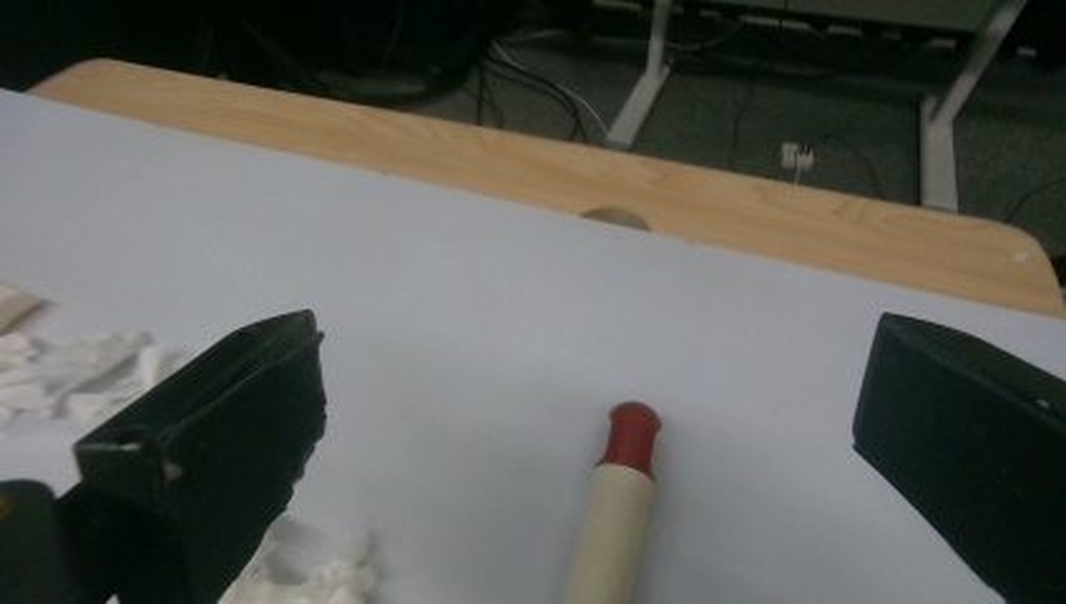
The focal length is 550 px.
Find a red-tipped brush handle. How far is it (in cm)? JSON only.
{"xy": [619, 497], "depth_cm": 19.9}
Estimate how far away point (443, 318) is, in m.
0.281
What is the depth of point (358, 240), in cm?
32.0
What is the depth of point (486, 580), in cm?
20.1
